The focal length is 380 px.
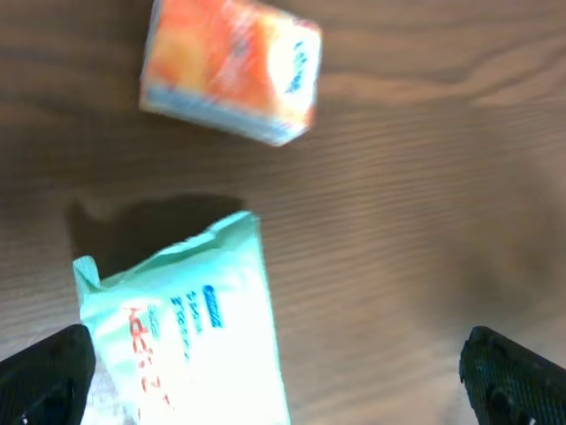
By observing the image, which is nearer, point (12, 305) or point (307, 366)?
point (12, 305)

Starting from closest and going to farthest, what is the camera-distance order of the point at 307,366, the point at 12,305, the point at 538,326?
the point at 12,305 → the point at 307,366 → the point at 538,326

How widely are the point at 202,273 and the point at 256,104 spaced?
7.3 centimetres

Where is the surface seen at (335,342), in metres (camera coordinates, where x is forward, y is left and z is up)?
(0.206, -0.028, -0.070)

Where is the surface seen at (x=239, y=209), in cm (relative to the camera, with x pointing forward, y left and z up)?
(18.4, 2.1, 0.1)

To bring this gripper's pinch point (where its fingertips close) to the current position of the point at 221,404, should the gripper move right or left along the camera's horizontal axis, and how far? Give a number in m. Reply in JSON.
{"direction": "left", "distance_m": 0.020}

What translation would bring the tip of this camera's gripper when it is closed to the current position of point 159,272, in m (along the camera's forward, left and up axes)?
(0.044, 0.042, 0.012)

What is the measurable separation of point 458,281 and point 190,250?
0.600 ft

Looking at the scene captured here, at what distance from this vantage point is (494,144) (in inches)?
10.58

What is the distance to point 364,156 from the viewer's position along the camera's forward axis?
0.22 meters

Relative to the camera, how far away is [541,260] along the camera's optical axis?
29.1 cm

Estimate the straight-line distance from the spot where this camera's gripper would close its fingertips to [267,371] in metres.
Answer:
0.07

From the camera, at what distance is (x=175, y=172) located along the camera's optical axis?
0.561 ft

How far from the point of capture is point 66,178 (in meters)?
0.15

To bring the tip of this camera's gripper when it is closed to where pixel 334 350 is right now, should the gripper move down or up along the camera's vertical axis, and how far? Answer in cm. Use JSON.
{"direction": "down", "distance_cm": 4.0}

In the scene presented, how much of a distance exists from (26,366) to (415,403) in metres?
0.22

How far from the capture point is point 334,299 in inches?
8.14

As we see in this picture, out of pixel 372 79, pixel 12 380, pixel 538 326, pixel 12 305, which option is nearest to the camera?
pixel 12 380

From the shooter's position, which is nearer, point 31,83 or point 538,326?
point 31,83

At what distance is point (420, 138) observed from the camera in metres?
0.24

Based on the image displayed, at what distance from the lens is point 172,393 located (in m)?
0.13

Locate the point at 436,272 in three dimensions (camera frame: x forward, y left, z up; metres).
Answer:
(0.241, -0.096, -0.037)

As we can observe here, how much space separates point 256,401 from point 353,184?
0.395ft

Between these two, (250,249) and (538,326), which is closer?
(250,249)

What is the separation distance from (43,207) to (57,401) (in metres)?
0.09

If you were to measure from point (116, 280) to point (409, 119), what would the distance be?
187 mm

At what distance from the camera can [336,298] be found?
0.21 meters
